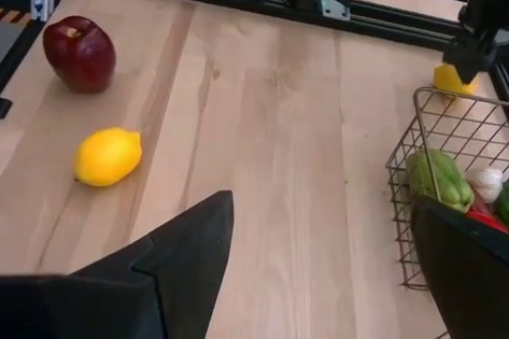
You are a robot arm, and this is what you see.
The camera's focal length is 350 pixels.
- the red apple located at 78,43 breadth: 6.8 centimetres.
